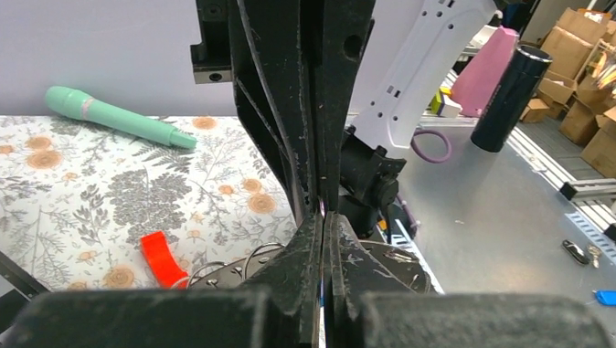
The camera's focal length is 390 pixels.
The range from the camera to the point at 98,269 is 0.44 meters.
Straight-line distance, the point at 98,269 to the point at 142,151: 0.22 meters.
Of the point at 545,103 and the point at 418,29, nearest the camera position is the point at 418,29.
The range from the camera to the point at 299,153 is 0.15 meters.
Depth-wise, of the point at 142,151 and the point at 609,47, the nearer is the point at 142,151.
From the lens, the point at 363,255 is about 0.10 meters away.
